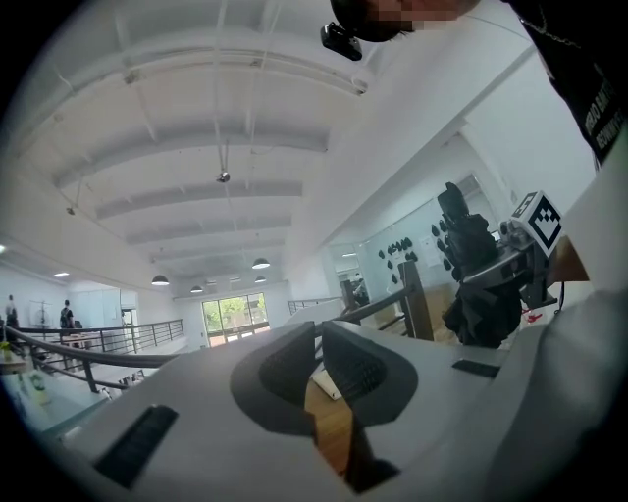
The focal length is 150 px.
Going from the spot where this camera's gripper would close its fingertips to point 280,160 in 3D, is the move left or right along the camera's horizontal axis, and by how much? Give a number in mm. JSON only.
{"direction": "left", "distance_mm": 657}

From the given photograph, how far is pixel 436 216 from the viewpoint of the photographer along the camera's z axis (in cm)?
240.7

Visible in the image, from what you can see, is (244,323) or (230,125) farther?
(244,323)

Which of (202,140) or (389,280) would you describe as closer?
(202,140)

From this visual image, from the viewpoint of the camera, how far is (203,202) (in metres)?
2.87

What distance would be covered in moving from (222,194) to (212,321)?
5.86 m

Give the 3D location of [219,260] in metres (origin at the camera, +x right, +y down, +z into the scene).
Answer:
(-3.885, 0.414, 5.431)

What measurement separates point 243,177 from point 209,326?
21.790ft

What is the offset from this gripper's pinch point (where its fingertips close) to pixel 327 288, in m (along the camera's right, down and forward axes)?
(0.316, 0.928, 3.563)

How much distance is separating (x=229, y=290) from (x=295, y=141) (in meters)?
6.20

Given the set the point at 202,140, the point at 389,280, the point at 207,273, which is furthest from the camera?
the point at 207,273

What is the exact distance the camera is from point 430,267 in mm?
2634

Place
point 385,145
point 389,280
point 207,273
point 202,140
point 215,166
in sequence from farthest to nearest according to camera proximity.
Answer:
point 207,273 > point 389,280 > point 215,166 > point 202,140 > point 385,145

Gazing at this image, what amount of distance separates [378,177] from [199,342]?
8.77 meters

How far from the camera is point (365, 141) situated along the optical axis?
1553 mm

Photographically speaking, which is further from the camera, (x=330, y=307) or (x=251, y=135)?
(x=330, y=307)

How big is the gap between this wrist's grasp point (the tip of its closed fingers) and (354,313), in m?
1.01

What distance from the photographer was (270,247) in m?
5.78

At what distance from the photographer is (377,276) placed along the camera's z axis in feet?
13.24

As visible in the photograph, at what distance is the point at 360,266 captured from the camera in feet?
13.57

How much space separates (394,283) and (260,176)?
4.07 meters

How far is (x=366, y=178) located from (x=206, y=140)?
7.634ft

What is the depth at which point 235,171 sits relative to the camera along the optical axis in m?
2.43

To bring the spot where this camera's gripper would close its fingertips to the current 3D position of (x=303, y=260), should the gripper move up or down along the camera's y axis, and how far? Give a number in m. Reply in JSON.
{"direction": "down", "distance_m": 0.265}

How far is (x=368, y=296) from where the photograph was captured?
4018 mm

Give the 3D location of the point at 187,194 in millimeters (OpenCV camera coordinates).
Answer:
(-2703, -1192, 2481)

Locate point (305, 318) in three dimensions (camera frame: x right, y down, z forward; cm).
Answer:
(-14.1, 109.4, 224.5)
